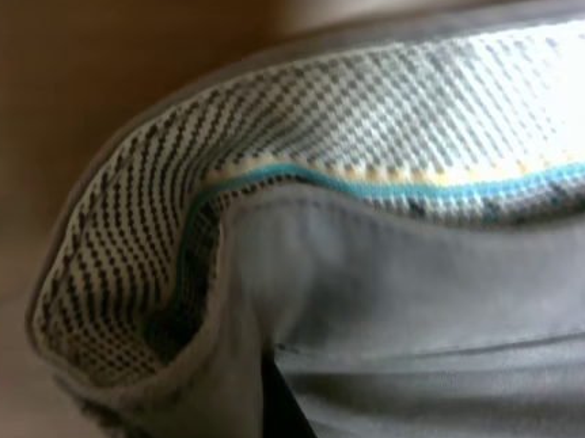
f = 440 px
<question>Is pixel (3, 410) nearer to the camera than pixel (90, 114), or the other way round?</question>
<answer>pixel (90, 114)</answer>
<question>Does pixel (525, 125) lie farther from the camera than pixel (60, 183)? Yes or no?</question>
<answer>Yes.</answer>
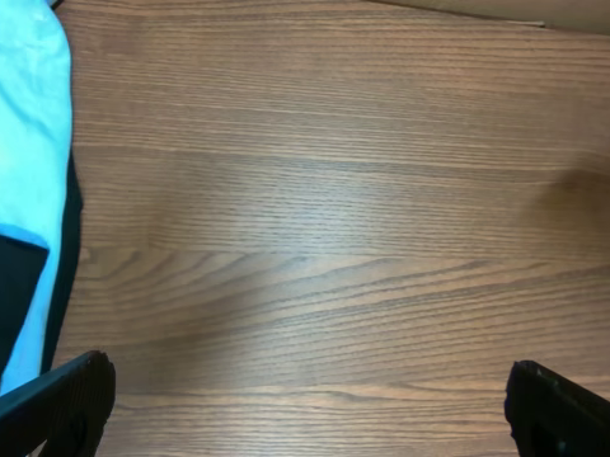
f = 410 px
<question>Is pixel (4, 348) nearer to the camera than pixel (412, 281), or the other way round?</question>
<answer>pixel (4, 348)</answer>
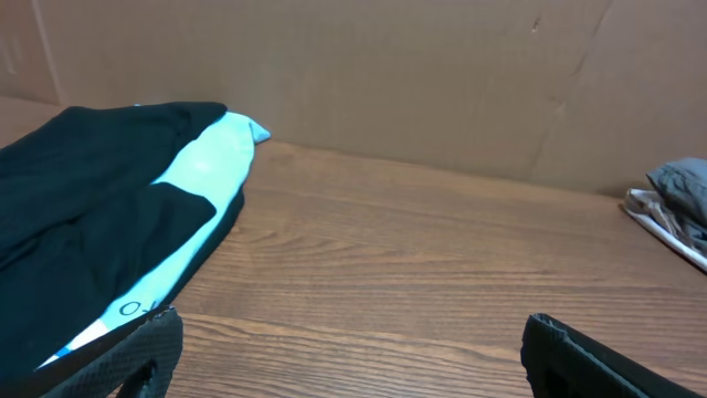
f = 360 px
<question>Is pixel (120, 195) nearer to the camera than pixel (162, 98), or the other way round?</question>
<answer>pixel (120, 195)</answer>
